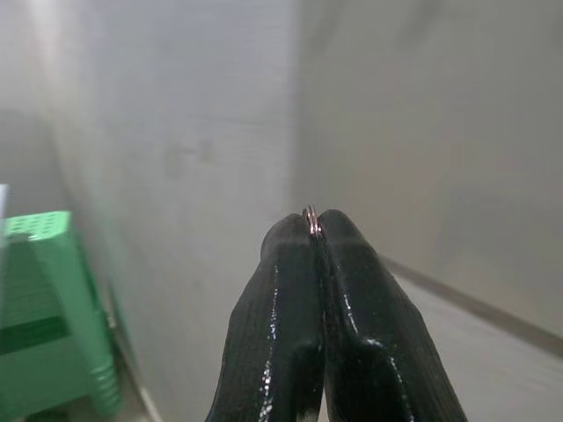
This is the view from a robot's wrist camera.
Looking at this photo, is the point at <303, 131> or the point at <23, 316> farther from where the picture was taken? the point at <23, 316>
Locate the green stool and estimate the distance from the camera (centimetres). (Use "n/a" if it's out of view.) <45, 308>, 89.7cm
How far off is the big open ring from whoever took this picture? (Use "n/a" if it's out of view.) n/a
